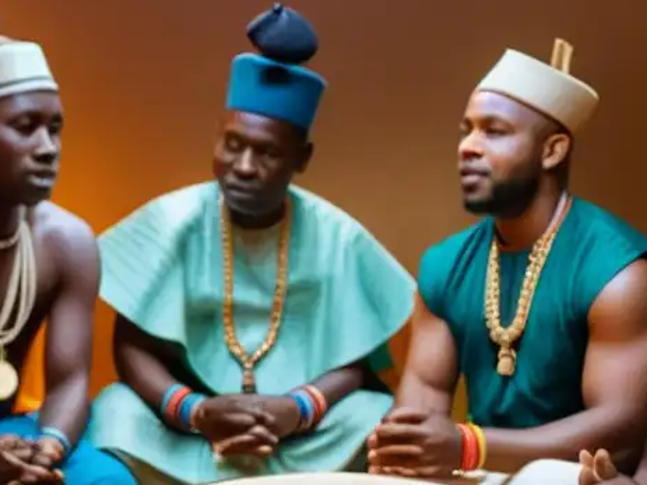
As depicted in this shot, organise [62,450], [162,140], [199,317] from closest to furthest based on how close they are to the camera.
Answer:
[62,450] < [199,317] < [162,140]

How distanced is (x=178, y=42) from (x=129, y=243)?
3.34 ft

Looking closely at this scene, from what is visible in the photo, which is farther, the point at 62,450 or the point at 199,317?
the point at 199,317

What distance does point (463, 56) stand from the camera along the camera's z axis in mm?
4379

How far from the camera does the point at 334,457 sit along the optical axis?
352 centimetres

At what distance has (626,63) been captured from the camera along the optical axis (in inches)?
167

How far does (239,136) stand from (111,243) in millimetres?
570

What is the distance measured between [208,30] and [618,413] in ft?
7.09

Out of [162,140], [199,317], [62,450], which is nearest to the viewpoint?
[62,450]

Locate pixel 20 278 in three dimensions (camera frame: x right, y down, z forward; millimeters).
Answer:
(-904, 108, 3390)

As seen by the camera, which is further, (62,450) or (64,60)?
(64,60)

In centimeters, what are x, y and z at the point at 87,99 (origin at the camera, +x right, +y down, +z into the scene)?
(-91, -55, 440)

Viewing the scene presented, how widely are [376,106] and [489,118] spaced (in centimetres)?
111

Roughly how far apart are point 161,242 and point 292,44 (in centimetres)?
76

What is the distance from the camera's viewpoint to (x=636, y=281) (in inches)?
128

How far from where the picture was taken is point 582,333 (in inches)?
131

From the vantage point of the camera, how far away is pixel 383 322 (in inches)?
149

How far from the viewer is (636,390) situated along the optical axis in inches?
126

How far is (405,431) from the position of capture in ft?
9.68

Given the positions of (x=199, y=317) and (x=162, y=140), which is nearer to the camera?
(x=199, y=317)

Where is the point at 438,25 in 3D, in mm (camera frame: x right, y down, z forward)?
(428, -811, 4371)

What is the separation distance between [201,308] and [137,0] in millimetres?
1328

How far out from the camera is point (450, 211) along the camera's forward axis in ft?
14.8
